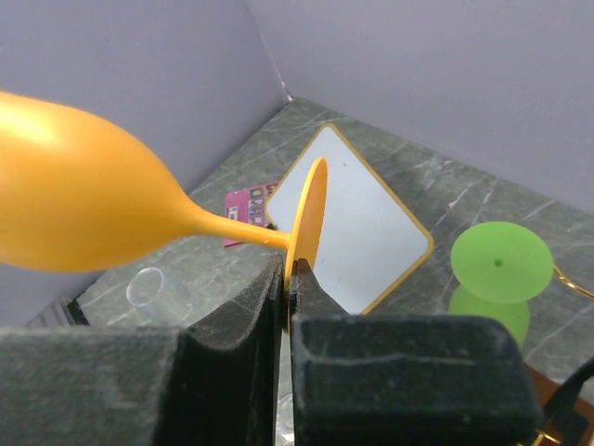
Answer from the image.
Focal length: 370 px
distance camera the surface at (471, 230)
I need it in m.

0.320

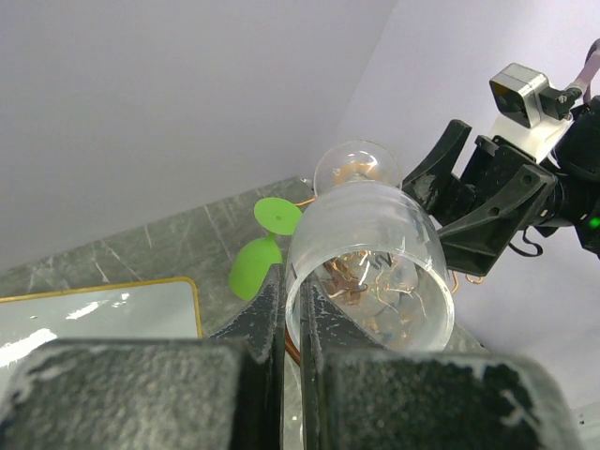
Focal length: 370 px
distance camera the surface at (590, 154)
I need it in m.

0.320

